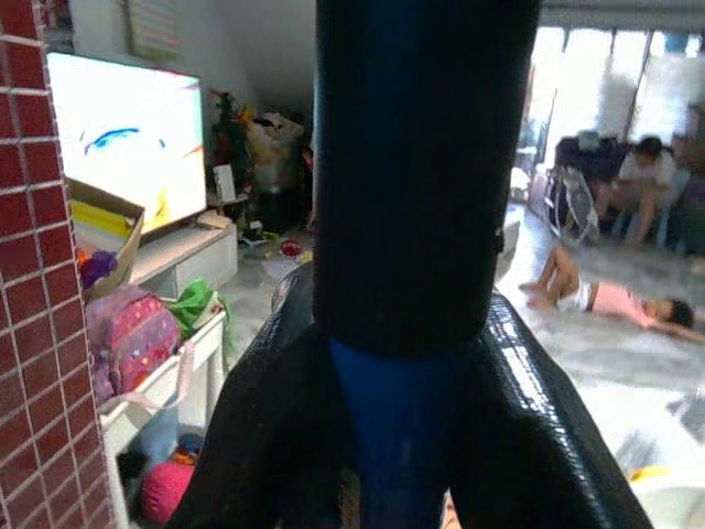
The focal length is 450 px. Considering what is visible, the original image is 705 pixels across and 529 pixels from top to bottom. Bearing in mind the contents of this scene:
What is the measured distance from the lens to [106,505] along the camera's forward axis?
689mm

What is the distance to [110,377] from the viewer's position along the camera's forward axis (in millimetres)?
795

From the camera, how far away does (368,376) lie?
2.40 inches

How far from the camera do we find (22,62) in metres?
0.471

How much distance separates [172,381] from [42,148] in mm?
564

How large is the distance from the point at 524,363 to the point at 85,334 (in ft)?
2.182

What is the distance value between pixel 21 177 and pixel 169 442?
0.856m

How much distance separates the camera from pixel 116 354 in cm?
79.6

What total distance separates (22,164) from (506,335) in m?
0.572

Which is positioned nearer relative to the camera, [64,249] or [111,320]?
[64,249]

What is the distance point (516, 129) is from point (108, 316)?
2.945ft

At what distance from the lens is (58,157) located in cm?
52.7

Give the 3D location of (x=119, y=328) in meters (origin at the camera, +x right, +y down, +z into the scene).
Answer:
(-0.424, 0.129, 0.814)

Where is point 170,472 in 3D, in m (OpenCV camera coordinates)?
(-0.422, 0.496, 1.035)

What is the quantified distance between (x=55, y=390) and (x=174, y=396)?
394 millimetres

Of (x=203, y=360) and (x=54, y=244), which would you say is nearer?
(x=54, y=244)

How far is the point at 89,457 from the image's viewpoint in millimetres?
637

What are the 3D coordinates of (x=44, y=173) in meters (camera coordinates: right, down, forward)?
(-0.350, -0.096, 0.509)

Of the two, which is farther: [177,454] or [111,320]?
[177,454]

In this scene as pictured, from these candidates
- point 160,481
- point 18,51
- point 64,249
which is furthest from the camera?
point 160,481

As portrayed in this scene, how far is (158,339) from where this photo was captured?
0.891 m

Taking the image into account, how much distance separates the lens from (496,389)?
0.060 meters

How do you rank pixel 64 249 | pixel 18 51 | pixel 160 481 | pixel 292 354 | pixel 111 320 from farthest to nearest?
pixel 160 481 → pixel 111 320 → pixel 64 249 → pixel 18 51 → pixel 292 354
